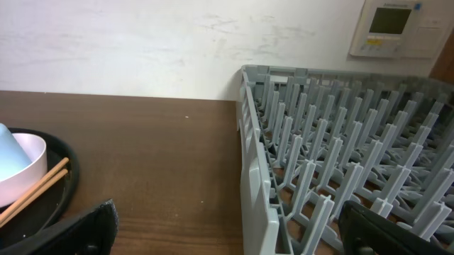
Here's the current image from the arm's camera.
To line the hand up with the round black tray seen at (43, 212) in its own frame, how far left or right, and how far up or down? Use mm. left 226 millimeters; down 143 millimeters
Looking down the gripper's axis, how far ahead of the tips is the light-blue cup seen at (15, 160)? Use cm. about 17.4 centimeters
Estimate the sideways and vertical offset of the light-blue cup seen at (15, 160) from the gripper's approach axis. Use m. left 0.270 meters; down 0.090 meters
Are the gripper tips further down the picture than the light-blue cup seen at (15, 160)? yes
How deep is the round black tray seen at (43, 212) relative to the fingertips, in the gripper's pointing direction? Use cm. about 13.9 centimeters
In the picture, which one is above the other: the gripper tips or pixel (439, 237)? the gripper tips
